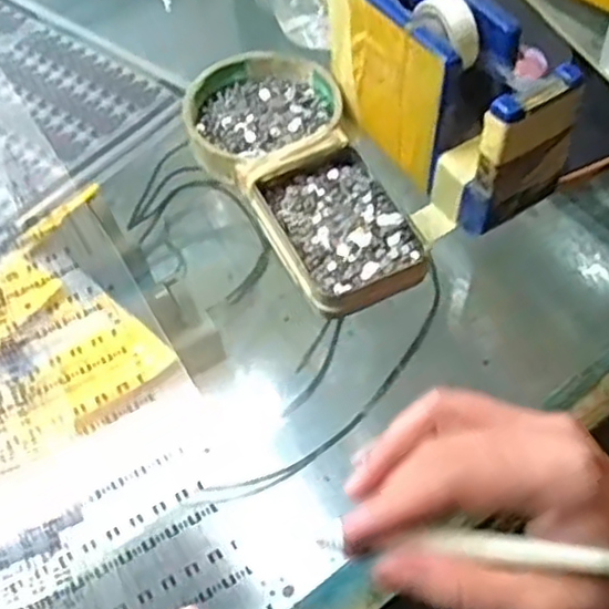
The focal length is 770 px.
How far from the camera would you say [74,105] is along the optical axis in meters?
0.462

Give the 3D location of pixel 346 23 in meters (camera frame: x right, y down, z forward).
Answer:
(0.021, -0.137, 0.401)

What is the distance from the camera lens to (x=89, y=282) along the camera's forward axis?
0.373 m

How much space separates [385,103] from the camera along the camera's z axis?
40.1 cm

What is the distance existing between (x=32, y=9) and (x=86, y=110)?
109 millimetres

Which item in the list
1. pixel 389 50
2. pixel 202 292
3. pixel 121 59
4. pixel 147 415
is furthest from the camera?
pixel 202 292

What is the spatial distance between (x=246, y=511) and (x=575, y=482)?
0.418 feet

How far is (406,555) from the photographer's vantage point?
0.258 metres

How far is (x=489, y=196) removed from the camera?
360mm

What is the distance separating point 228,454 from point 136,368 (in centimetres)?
6.1

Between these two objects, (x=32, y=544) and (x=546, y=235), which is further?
(x=546, y=235)

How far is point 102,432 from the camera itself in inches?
12.64

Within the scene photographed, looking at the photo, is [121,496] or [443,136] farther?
[443,136]

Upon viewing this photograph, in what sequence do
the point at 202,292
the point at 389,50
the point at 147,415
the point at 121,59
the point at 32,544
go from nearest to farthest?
the point at 32,544, the point at 147,415, the point at 389,50, the point at 121,59, the point at 202,292

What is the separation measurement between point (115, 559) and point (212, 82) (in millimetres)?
272

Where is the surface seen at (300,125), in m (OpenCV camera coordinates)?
(-0.002, -0.095, 0.433)

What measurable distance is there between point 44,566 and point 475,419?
0.577 ft

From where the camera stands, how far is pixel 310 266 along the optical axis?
0.375m

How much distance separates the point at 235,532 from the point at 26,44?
0.347 m

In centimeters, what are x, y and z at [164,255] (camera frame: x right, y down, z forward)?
(-11.3, -3.8, 63.5)

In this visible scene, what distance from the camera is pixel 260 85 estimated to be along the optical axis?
0.454m

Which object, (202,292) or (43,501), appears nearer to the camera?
(43,501)

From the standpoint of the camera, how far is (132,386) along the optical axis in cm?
33.3
